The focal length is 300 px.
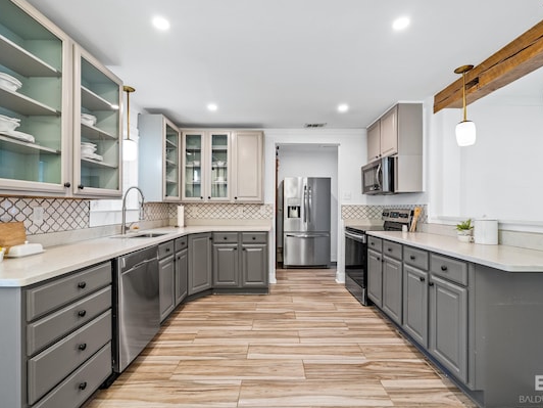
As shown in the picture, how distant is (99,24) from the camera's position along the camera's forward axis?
2.03 metres

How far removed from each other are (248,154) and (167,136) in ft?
3.67

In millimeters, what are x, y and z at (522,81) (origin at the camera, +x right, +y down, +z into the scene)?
(2346, -1146, 2763)

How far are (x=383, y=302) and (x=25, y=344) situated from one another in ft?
9.33

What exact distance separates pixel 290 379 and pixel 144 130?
3235 mm

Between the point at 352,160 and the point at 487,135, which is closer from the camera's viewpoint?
the point at 487,135

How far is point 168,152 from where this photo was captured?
4.15 m

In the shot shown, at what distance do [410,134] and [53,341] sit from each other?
370cm

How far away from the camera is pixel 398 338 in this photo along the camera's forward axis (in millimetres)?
2680

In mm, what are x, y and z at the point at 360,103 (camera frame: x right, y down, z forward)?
(1064, -1189, 3544)

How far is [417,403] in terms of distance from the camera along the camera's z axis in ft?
5.98

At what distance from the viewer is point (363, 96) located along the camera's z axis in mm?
3314

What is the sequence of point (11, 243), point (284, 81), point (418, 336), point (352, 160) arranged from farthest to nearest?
point (352, 160) → point (284, 81) → point (418, 336) → point (11, 243)

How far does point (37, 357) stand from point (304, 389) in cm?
149

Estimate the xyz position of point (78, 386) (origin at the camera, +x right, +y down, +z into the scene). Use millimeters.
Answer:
(-1022, 961, 1616)

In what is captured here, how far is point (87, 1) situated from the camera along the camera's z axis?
1806 mm

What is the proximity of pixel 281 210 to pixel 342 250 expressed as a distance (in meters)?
1.60

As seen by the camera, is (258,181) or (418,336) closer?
(418,336)

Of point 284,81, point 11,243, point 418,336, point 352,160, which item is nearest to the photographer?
point 11,243

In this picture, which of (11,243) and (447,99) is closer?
(11,243)

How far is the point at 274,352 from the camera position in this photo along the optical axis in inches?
96.2

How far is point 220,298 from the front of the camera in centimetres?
387

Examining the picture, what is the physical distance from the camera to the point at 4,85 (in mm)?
1596
